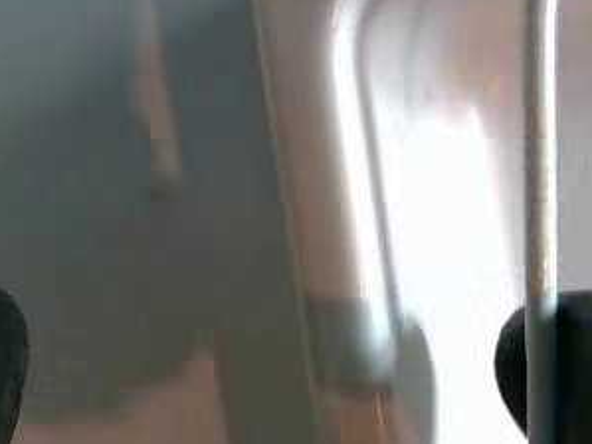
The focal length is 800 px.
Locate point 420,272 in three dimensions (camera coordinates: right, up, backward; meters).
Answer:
(0.017, -0.007, -0.113)

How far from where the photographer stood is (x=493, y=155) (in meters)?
0.12

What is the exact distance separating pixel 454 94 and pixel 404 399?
1.70 inches

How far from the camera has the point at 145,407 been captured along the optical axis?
17.1 cm

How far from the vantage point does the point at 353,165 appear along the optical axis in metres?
0.11

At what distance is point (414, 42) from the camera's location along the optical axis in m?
0.11

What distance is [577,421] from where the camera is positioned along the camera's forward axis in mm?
89

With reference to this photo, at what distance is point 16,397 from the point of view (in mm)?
91

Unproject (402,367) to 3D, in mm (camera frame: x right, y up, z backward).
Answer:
(15, -20, -111)

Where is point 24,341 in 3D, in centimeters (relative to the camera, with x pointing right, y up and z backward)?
(-3.3, -1.5, -9.5)

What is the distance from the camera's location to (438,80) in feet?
0.38

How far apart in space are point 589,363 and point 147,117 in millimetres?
107

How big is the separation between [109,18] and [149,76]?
1.5cm

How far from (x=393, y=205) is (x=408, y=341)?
0.74 inches

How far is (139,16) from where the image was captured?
0.16m

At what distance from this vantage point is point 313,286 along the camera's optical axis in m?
0.11
